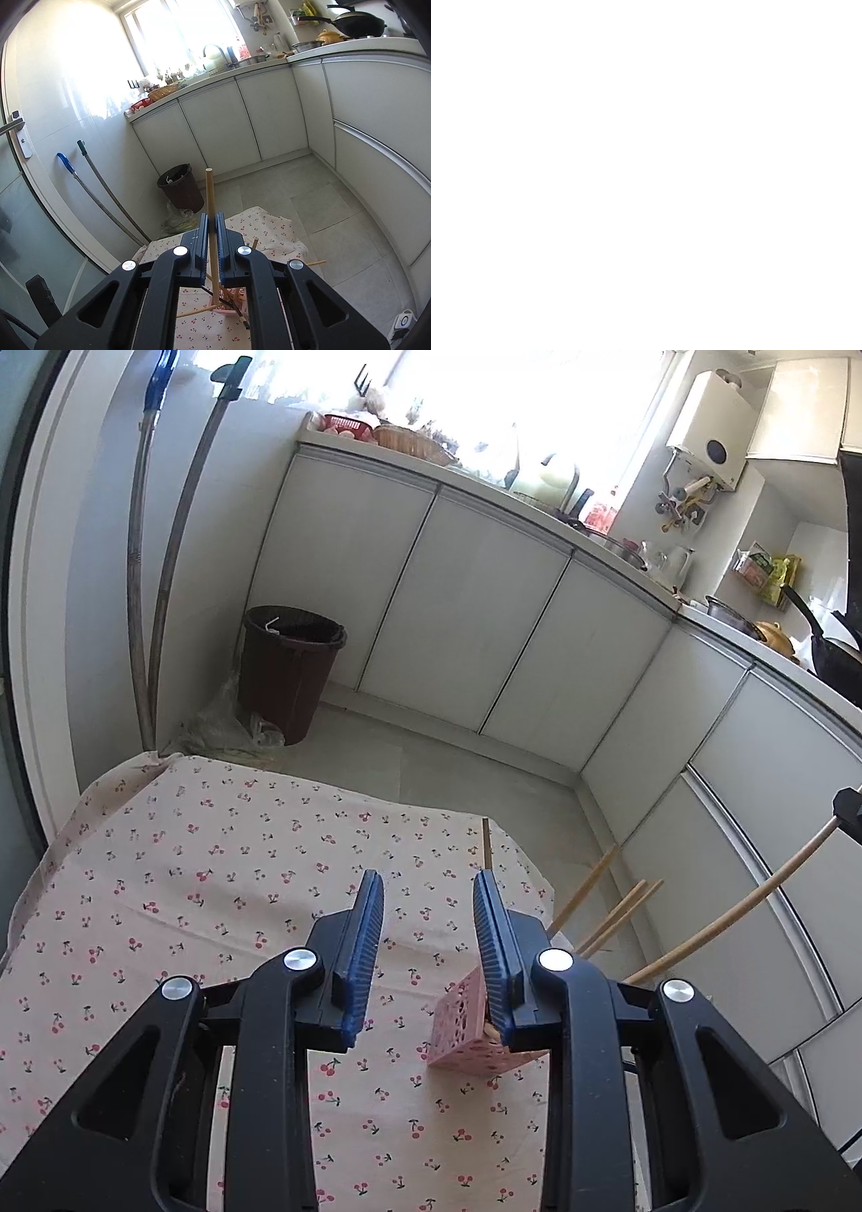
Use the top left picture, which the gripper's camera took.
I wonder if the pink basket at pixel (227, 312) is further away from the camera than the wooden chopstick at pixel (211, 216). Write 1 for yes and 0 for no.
1
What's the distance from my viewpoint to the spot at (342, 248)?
50.5 cm
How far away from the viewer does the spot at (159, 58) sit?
133.8 cm
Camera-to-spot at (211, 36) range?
118.7 cm
